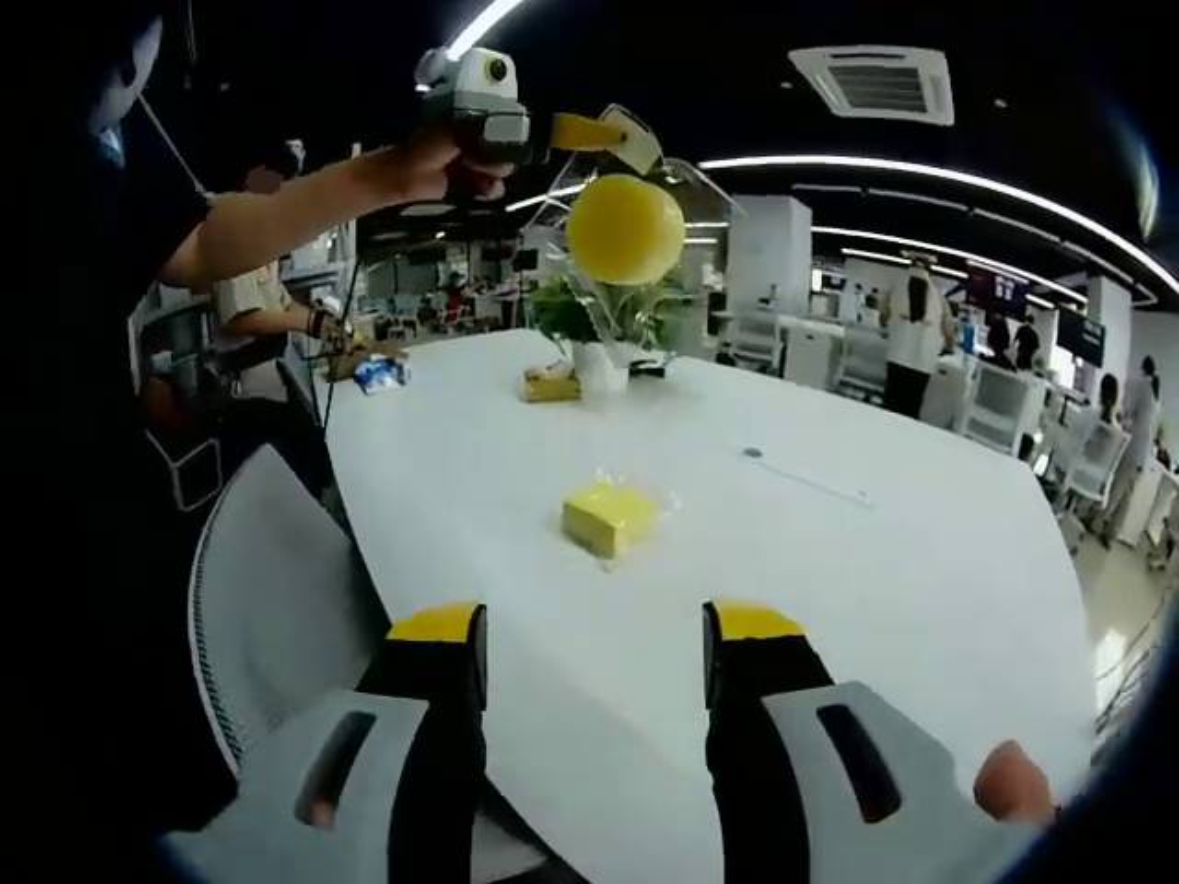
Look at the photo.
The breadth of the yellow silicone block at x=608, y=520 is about 3.7 inches.
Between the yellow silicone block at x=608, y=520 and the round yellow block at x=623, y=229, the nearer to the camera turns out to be the round yellow block.
